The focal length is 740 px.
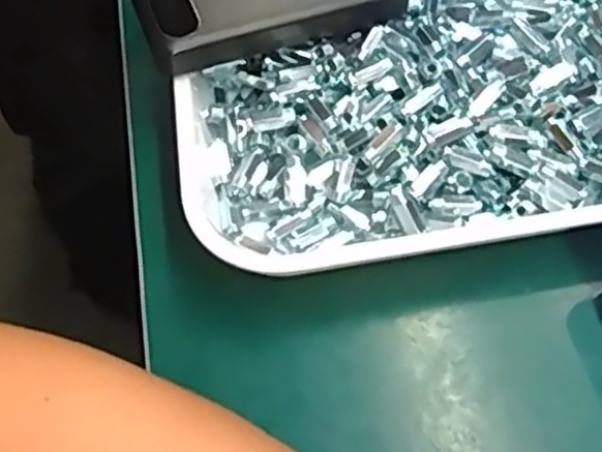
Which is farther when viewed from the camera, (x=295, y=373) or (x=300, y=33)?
(x=300, y=33)

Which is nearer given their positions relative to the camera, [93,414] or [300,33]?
[93,414]

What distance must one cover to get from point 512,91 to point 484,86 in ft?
0.053

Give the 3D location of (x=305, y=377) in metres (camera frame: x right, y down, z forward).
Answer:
(0.003, 0.073, 0.384)

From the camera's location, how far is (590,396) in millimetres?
366

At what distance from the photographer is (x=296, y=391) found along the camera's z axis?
1.247 ft

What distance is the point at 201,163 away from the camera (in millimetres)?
412

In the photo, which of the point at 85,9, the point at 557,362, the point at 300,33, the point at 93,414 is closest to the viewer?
the point at 93,414

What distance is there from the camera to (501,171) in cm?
39.9

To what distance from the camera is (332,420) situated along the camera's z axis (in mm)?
373

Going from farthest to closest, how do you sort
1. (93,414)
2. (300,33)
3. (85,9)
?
1. (85,9)
2. (300,33)
3. (93,414)

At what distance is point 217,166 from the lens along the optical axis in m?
0.417

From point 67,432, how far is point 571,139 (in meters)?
0.286

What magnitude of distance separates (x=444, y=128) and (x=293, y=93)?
9.1 centimetres

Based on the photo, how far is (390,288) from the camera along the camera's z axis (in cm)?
40.5

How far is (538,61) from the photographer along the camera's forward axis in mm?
413

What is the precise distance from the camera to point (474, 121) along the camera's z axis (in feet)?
1.337

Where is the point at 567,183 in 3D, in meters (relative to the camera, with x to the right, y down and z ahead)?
(0.144, -0.023, 0.392)

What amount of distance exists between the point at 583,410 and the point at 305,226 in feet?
0.547

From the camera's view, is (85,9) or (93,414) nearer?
(93,414)

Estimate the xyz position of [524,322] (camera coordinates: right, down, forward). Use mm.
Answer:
(117, 49, 390)

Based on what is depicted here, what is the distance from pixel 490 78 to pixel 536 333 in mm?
142

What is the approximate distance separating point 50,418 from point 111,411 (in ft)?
0.072
